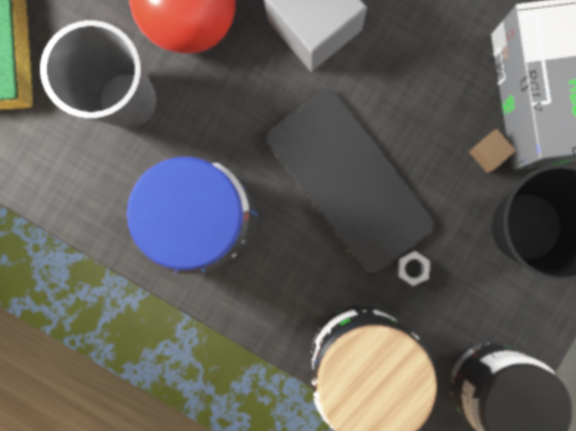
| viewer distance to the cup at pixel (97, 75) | 57.9 centimetres |
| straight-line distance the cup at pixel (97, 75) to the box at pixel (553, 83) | 37.1 centimetres |
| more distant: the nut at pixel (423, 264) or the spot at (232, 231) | The nut at pixel (423, 264) |
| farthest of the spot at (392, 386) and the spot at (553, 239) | The spot at (553, 239) |
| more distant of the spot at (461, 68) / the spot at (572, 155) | The spot at (461, 68) |
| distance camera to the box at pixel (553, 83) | 51.6 centimetres |
